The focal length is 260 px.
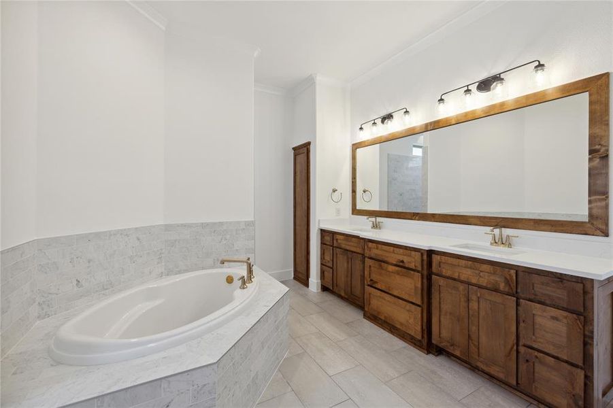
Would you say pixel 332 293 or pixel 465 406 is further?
pixel 332 293

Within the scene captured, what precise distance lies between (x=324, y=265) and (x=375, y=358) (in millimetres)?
1492

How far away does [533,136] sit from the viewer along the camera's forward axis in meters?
1.92

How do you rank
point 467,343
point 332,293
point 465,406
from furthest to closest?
point 332,293 > point 467,343 > point 465,406

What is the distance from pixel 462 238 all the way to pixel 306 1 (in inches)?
96.5

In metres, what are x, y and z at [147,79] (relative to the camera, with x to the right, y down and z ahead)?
(-1.39, -1.09, 2.27)

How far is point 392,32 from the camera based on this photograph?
8.44 feet

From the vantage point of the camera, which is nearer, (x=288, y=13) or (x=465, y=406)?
(x=465, y=406)

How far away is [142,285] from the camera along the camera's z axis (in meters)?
2.07

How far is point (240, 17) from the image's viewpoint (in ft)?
7.76

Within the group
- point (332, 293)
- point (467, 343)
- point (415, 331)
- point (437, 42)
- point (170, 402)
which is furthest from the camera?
point (332, 293)

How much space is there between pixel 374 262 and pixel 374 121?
5.77 ft

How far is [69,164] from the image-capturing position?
172 centimetres

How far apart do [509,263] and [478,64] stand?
1716mm

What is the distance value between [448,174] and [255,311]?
216cm

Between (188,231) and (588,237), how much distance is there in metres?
3.07

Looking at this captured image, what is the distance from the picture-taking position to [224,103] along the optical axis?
106 inches

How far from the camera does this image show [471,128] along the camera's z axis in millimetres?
2314

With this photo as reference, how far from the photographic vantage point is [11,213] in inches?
53.0

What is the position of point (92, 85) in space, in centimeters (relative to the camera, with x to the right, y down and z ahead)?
(-152, -85, 185)

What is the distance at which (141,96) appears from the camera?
2.21 metres

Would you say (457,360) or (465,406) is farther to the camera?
(457,360)

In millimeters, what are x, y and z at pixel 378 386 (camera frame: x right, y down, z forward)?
(479, 1214, 1726)
